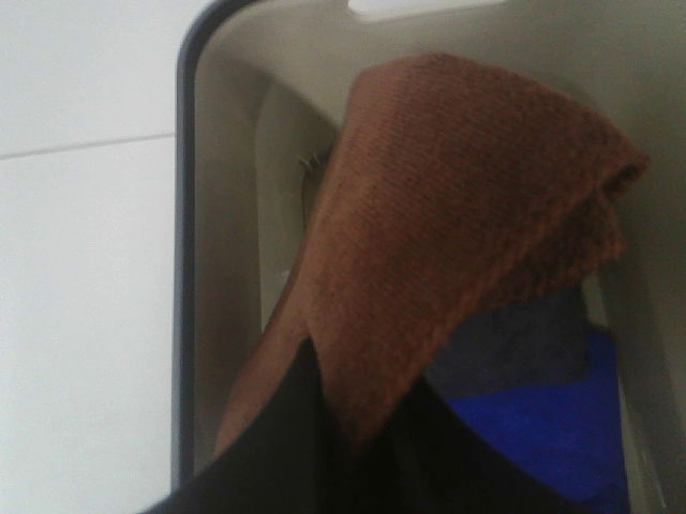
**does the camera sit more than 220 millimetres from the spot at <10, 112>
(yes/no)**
yes

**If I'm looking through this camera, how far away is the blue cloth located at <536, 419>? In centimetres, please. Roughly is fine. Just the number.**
35

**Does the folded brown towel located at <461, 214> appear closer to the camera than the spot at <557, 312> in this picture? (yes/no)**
yes

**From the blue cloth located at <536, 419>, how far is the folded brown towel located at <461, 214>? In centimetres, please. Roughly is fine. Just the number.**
30

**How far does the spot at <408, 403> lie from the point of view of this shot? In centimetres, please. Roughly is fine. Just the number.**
9

